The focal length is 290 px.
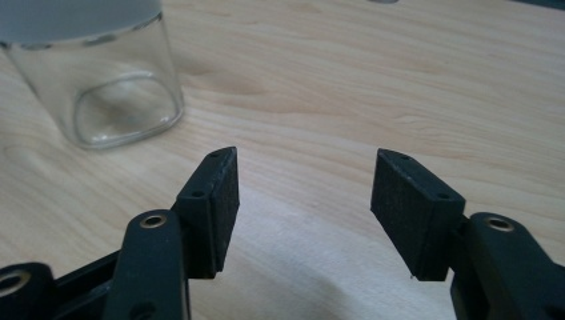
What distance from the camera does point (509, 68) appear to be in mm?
264

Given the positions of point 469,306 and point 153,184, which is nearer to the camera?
point 469,306

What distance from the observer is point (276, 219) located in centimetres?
15.1

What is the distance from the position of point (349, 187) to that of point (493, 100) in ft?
0.518

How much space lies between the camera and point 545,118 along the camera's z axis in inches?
8.61

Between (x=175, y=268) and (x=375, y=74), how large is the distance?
0.235 meters

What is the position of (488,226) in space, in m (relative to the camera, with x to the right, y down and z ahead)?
(0.046, 0.015, 0.064)

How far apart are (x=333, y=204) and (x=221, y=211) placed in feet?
0.300

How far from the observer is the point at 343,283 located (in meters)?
0.131

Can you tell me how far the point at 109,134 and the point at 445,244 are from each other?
187 millimetres

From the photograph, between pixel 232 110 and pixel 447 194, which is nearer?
pixel 447 194

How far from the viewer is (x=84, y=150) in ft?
0.573

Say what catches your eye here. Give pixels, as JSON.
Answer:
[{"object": "jar", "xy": [93, 74]}]

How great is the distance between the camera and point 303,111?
208 mm

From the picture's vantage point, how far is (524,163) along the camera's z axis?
186 millimetres

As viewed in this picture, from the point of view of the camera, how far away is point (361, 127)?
20.0cm

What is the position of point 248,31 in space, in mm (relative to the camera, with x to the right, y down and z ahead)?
(-33, -126, 284)

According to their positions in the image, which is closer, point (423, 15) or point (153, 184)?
point (153, 184)
